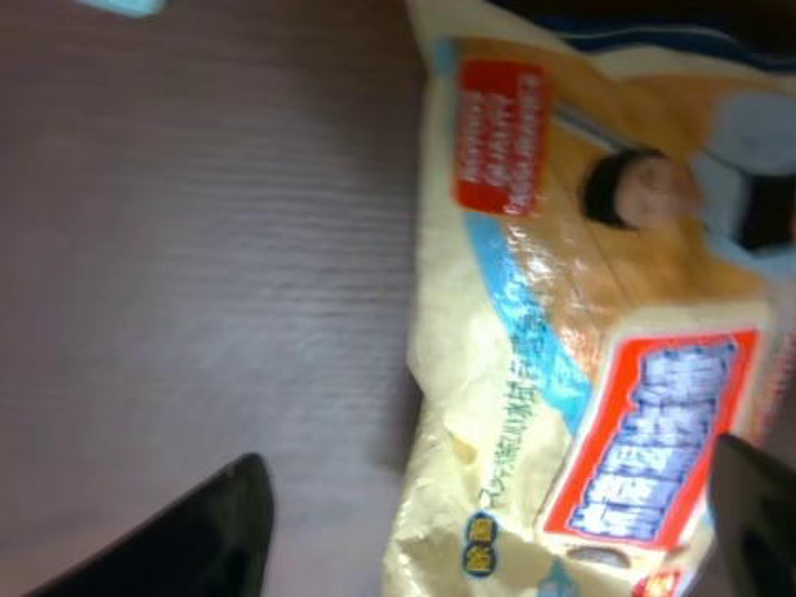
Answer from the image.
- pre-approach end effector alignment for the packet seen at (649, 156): 3.6 centimetres to the right and 5.1 centimetres up.
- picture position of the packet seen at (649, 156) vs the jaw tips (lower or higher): Higher.
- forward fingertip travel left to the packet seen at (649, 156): 4.2 centimetres.
